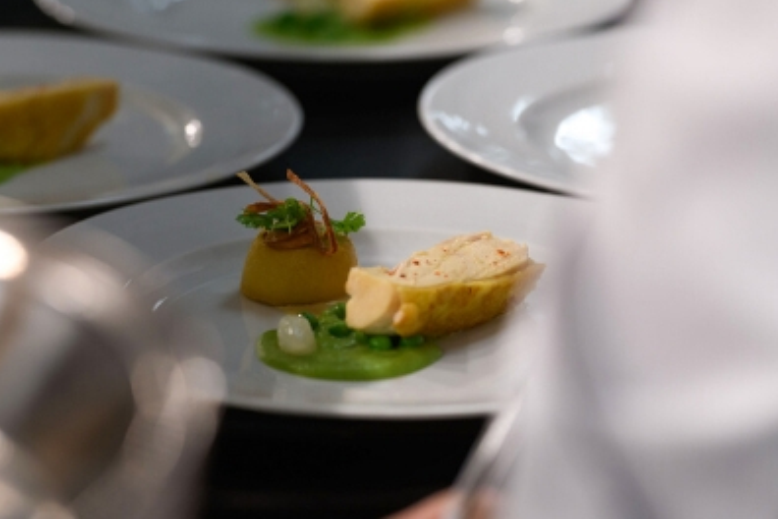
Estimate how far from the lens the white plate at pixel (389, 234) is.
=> 86.9 cm.
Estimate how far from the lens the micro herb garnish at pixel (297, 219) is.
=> 82.8 cm.
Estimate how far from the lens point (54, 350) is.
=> 56.1 cm.
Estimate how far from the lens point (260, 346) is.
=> 76.9 cm.
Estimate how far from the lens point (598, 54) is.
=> 114.6 cm.
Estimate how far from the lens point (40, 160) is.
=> 102.9 cm.
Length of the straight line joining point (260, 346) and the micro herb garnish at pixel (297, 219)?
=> 8.2 cm.
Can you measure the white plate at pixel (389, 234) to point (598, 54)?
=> 33.1 cm.
